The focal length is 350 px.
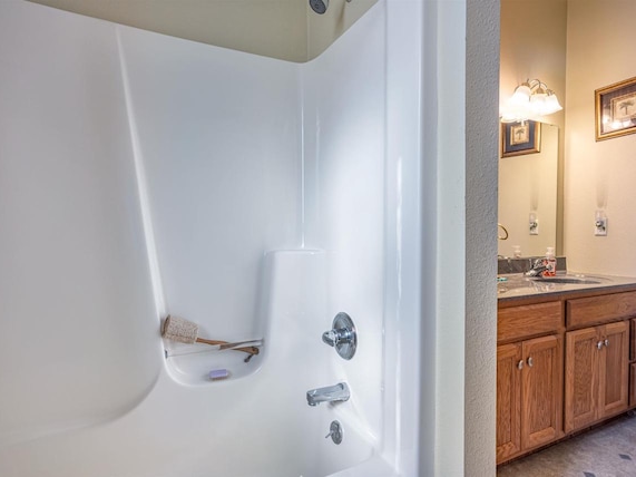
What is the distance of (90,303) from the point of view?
115cm

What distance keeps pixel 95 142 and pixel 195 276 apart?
0.55 meters

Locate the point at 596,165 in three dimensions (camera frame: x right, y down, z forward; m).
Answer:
(1.86, -0.49, 2.24)

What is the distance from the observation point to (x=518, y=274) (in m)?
2.18

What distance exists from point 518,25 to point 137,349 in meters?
2.74

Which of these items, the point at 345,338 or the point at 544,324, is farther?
the point at 544,324

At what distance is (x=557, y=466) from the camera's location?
1.58 m

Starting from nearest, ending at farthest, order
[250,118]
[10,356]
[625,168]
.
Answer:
[10,356], [250,118], [625,168]

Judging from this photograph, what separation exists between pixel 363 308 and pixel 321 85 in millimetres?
863

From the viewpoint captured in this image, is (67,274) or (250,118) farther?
(250,118)

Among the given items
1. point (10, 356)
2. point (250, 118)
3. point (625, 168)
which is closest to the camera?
point (10, 356)

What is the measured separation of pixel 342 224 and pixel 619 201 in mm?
2083

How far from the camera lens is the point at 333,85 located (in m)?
1.24

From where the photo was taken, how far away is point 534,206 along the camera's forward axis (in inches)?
90.9

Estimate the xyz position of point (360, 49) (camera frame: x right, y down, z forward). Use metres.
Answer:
(0.13, -0.57, 1.05)

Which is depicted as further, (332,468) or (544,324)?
(544,324)

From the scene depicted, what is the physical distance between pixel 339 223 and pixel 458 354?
23.8 inches

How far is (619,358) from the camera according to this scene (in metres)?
1.83

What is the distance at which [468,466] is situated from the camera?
2.34 ft

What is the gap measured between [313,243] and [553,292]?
3.77ft

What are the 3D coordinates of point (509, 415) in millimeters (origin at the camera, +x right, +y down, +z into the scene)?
(829, 762, 1471)

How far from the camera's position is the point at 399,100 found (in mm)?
767

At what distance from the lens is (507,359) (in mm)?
1459
